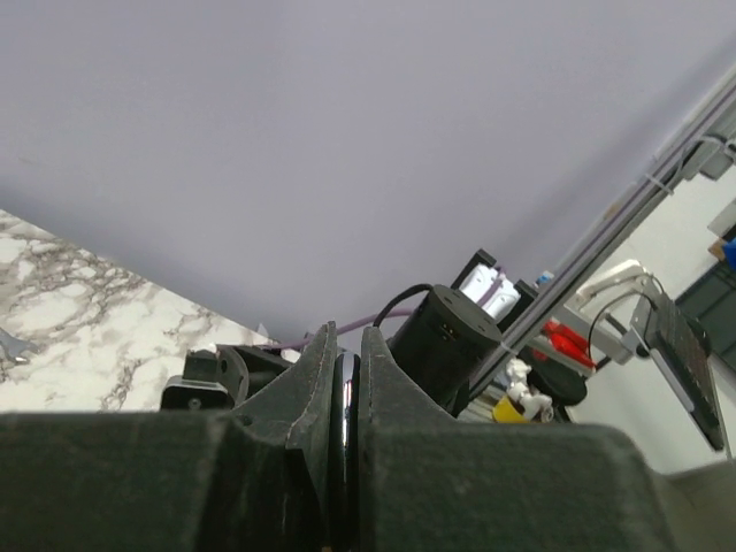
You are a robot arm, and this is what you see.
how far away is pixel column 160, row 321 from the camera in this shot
64.6 cm.
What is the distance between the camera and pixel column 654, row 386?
235.9 cm.
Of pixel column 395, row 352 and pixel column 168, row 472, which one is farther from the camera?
Pixel column 395, row 352.
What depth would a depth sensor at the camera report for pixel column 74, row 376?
51.3 cm.
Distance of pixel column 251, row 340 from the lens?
71.9 cm.
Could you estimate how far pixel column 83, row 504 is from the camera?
3.0 cm.
